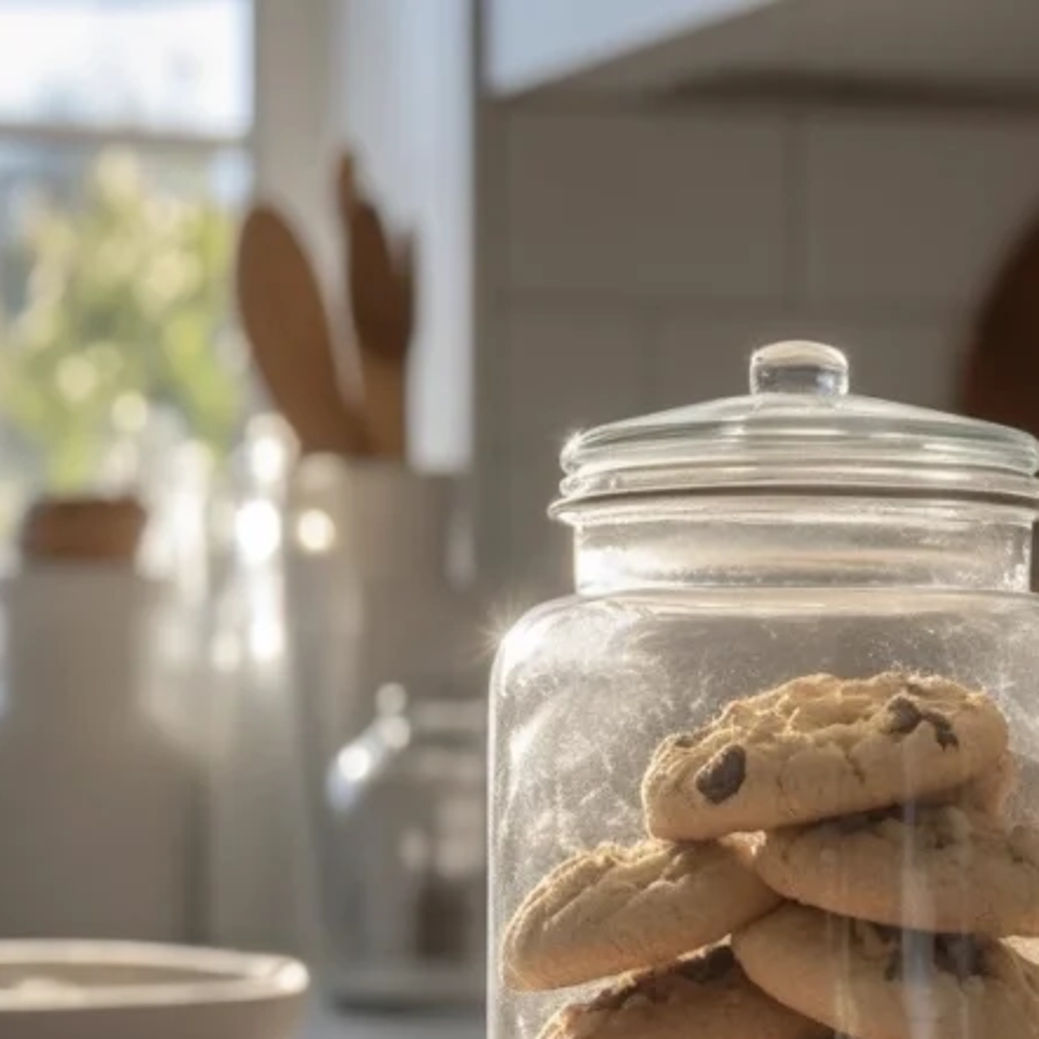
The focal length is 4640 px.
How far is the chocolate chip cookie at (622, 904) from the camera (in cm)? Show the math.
Endpoints: (498, 961), (781, 899)
Real size ≈ 6.3 cm
Apparent size = √((781 − 498)² + (961 − 899)²) = 290 px
Depth = focal length × real size ÷ apparent size = 4640 × 6.3 ÷ 290 = 100.8 cm
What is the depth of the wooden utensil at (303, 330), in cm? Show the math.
Endpoints: (253, 203), (337, 456)
Real size ≈ 14.1 cm
Apparent size = √((337 − 253)² + (456 − 203)²) = 267 px
Depth = focal length × real size ÷ apparent size = 4640 × 14.1 ÷ 267 = 245.0 cm
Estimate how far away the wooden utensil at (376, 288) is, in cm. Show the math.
Endpoints: (351, 152), (382, 460)
Real size ≈ 16.3 cm
Apparent size = √((382 − 351)² + (460 − 152)²) = 310 px
Depth = focal length × real size ÷ apparent size = 4640 × 16.3 ÷ 310 = 244.0 cm
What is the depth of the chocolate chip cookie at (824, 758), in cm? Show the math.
Endpoints: (641, 776), (1005, 719)
Real size ≈ 8.0 cm
Apparent size = √((1005 − 641)² + (776 − 719)²) = 368 px
Depth = focal length × real size ÷ apparent size = 4640 × 8.0 ÷ 368 = 100.9 cm
